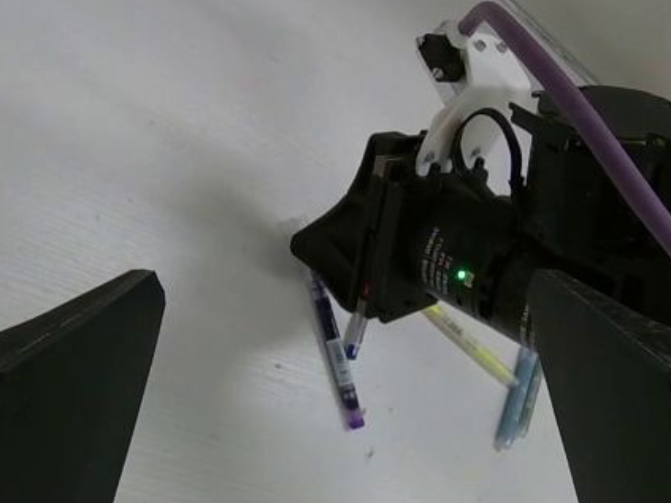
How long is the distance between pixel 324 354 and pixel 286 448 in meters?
0.06

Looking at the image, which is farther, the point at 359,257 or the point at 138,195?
the point at 138,195

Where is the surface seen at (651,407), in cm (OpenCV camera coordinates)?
(4.5, 2.2, 8.7)

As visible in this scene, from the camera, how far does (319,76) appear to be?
463mm

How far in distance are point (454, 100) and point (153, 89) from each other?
7.42 inches

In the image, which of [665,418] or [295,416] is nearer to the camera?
[665,418]

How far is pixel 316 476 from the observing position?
37.8cm

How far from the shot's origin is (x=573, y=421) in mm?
122

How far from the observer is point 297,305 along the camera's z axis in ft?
1.31

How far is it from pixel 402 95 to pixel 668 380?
461 millimetres

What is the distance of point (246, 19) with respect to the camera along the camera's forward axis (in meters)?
0.43

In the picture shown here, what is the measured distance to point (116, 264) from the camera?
33.3 cm

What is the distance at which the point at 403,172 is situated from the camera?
0.29 metres

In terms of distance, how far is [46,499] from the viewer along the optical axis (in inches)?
4.07

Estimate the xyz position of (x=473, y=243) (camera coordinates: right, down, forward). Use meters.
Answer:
(0.063, -0.004, 0.281)

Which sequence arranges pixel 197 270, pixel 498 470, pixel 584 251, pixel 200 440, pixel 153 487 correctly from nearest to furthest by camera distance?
pixel 584 251 < pixel 153 487 < pixel 200 440 < pixel 197 270 < pixel 498 470

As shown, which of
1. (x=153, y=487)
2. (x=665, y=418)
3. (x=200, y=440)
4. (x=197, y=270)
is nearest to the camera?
(x=665, y=418)

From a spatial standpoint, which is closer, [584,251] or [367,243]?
[584,251]

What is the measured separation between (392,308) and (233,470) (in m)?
0.12

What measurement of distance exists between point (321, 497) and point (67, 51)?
29.3 centimetres

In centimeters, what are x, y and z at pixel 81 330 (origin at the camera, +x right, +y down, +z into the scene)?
(-4.5, 1.4, 11.3)

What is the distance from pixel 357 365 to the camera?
41.7 cm

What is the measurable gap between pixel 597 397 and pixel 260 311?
0.945ft
